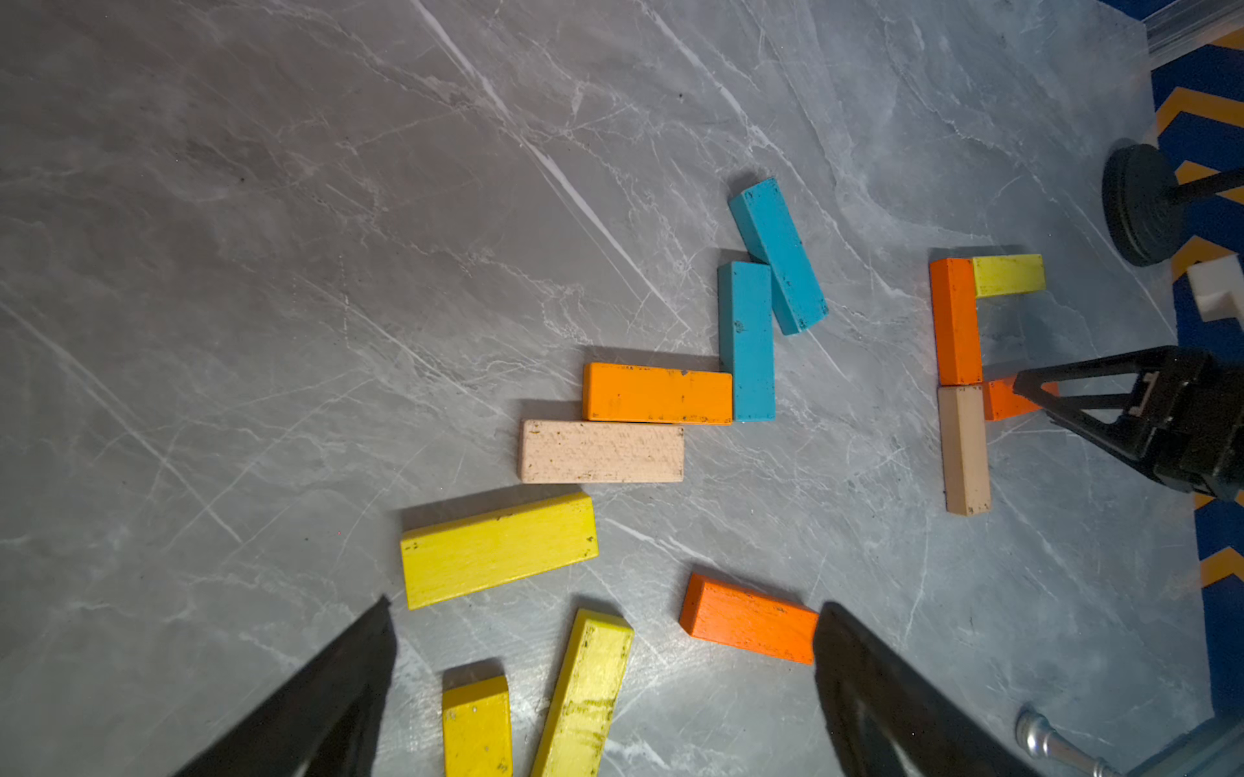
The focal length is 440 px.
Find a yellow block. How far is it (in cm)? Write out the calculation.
Location: (464, 557)
Edge pixels: (403, 572), (595, 526)
Span in the image = sqrt((595 - 403)^2 + (572 - 526)^2) = 197 px
Actual span: about 8.7 cm
Distance = focal length * actual span / span in the image = 440 * 8.7 / 197 = 19.4 cm
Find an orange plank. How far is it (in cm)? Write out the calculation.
Location: (956, 327)
Edge pixels: (949, 257), (962, 384)
Span in the image = sqrt((962 - 949)^2 + (384 - 257)^2) = 128 px
Actual span: about 8.9 cm
Distance = focal length * actual span / span in the image = 440 * 8.9 / 128 = 30.6 cm
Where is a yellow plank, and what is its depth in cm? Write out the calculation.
Location: (473, 708)
Edge pixels: (442, 730), (510, 725)
Span in the image = sqrt((510 - 442)^2 + (730 - 725)^2) = 68 px
Actual span: about 2.9 cm
Distance = focal length * actual span / span in the image = 440 * 2.9 / 68 = 18.8 cm
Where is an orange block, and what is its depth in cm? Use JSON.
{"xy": [732, 616], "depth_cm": 24.3}
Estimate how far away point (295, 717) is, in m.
0.063
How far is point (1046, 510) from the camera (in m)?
0.369
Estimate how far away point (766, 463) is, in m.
0.273
